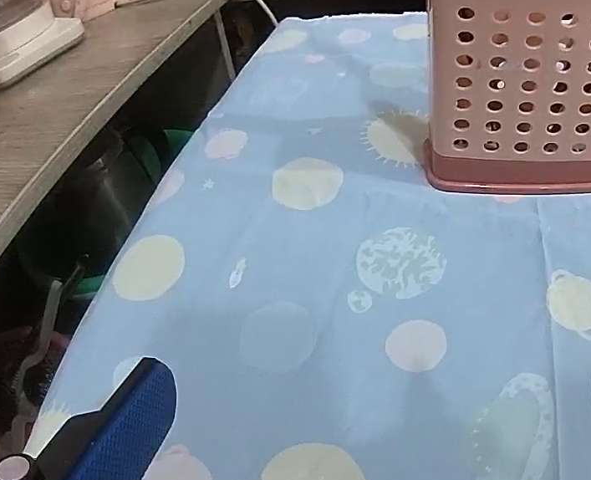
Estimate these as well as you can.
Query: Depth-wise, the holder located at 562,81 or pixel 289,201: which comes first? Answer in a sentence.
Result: Looking at the holder located at 562,81 and pixel 289,201, what sits nearer the lens is the holder located at 562,81.
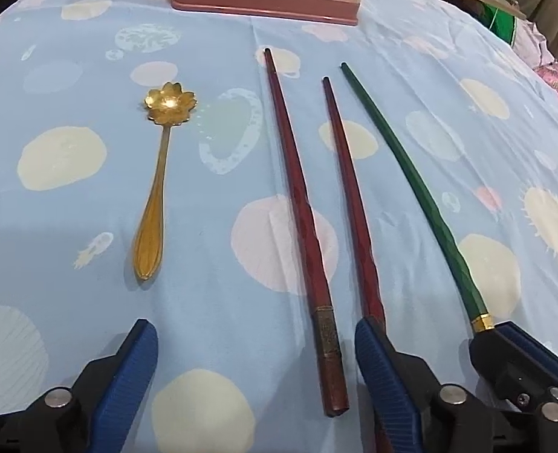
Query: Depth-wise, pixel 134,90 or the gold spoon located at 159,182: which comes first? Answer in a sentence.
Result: Looking at pixel 134,90 and the gold spoon located at 159,182, what sits nearer the lens is the gold spoon located at 159,182.
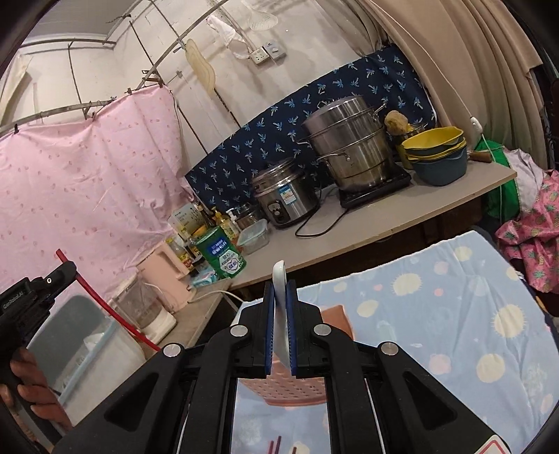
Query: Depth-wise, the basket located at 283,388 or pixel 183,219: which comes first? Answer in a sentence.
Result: Looking at the basket located at 283,388 and pixel 183,219, what sits nearer the lens is the basket located at 283,388.
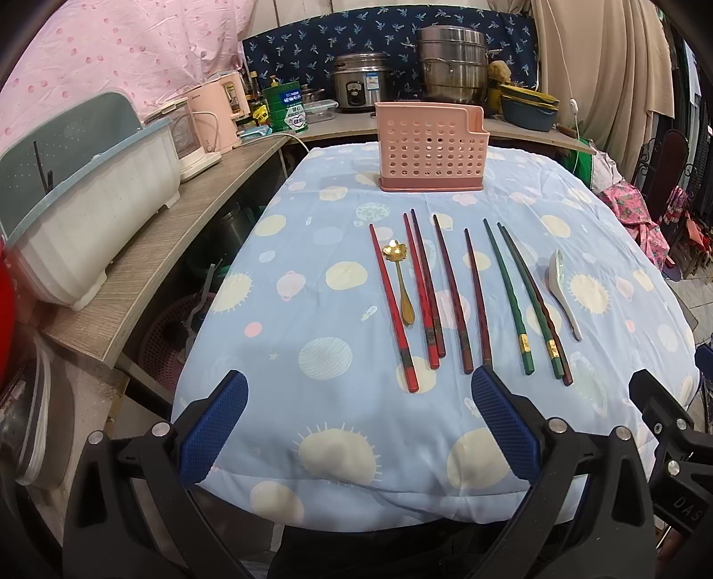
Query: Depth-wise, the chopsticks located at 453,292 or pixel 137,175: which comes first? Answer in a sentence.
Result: Looking at the chopsticks located at 453,292 and pixel 137,175, what sits nearer the lens is the chopsticks located at 453,292.
